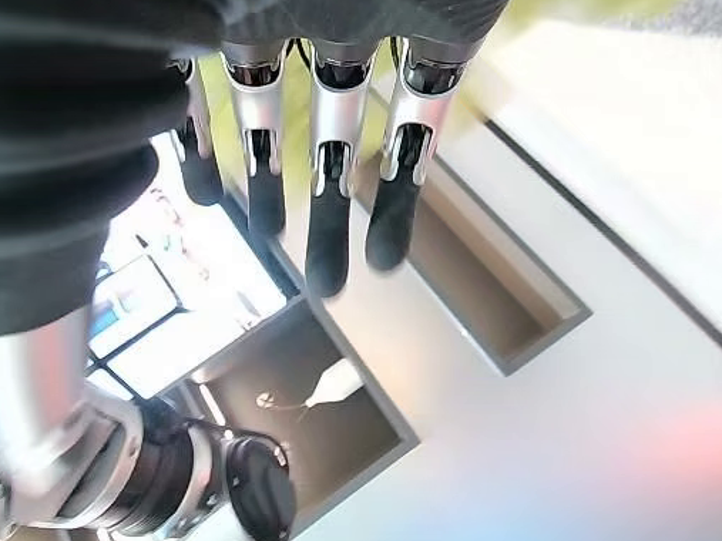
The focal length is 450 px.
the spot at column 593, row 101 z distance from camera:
122 centimetres.
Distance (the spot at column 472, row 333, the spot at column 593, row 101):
67 centimetres.
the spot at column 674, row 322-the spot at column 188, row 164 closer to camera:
The spot at column 188, row 164.
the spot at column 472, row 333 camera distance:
138 centimetres.
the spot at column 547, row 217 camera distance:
147 centimetres.
